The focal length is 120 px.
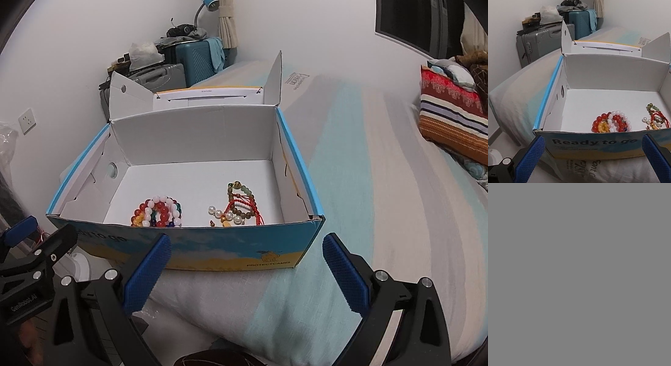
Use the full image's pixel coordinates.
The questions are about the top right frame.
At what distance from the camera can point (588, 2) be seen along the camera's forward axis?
1.099 metres

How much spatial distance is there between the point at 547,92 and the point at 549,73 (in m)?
0.282

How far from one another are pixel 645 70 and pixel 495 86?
94.5 centimetres

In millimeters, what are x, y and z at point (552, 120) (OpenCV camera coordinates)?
(-51, 53, 219)

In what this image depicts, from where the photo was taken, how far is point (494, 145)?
769 millimetres

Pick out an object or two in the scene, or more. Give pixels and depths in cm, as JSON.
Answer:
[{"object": "open cardboard box", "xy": [613, 147], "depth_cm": 16.7}]

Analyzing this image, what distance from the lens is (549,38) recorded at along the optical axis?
0.765 metres

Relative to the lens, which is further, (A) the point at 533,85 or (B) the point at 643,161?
(A) the point at 533,85

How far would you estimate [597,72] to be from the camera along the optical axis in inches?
13.50

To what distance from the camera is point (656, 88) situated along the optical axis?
35.9 cm

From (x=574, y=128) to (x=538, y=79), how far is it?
9.82 inches

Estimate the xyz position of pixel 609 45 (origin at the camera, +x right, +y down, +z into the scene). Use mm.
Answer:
(134, -219, 523)

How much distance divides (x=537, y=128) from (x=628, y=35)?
3.940 feet

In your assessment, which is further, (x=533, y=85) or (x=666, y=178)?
(x=533, y=85)

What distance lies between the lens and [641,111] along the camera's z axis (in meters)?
0.301

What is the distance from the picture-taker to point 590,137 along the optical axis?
14.7 centimetres

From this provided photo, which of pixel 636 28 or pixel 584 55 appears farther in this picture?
pixel 636 28

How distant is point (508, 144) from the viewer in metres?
0.793
